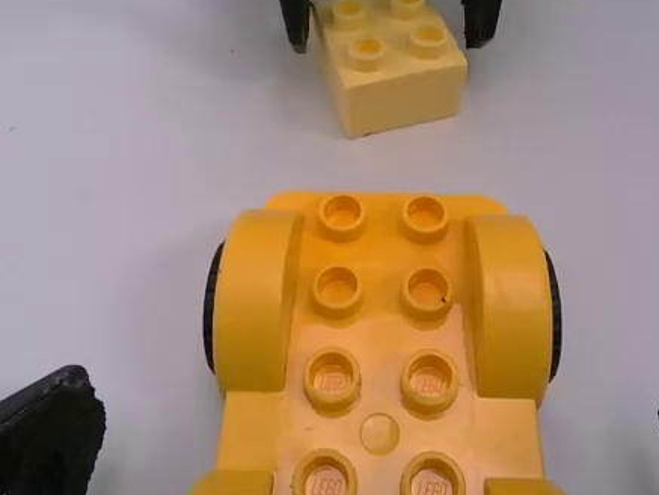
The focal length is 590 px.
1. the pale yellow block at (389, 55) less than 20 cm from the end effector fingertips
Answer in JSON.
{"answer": true}
